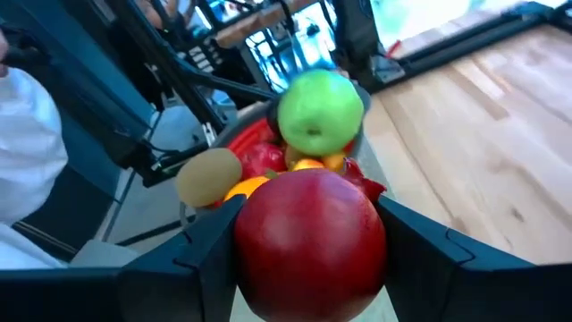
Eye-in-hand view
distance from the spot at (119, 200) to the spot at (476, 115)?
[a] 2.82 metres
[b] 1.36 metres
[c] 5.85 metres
a
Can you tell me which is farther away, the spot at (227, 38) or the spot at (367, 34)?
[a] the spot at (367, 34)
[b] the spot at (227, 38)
b
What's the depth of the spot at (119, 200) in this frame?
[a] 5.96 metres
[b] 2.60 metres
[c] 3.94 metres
b
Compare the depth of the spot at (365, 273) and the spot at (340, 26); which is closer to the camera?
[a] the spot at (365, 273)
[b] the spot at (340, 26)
a
